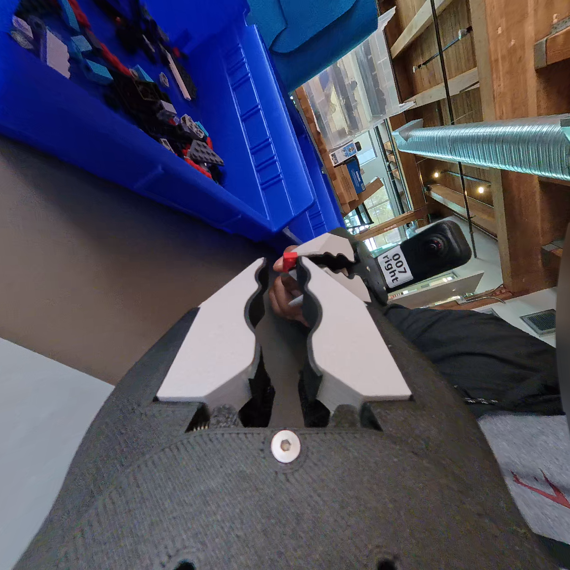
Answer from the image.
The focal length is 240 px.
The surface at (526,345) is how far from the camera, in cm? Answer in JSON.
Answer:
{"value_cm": 33.5}
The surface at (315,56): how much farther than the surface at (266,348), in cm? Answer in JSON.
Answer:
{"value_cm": 12.4}
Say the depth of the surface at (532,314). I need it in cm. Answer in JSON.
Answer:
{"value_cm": 333.5}
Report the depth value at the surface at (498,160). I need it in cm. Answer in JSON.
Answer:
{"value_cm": 256.7}
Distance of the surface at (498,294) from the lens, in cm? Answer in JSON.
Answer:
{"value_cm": 387.4}
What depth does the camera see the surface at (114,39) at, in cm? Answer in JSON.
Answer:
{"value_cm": 20.4}
